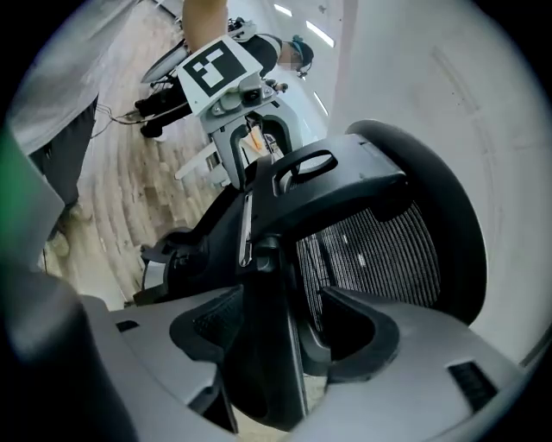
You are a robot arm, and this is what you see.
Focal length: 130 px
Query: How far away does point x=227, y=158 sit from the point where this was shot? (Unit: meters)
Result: 0.192 m
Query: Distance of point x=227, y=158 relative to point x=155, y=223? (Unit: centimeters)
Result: 170.8 cm
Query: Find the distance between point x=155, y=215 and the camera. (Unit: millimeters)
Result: 1234 mm
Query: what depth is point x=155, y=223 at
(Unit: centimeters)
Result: 121.7 cm
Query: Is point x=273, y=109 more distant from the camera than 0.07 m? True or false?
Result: True
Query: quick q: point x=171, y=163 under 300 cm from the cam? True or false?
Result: True
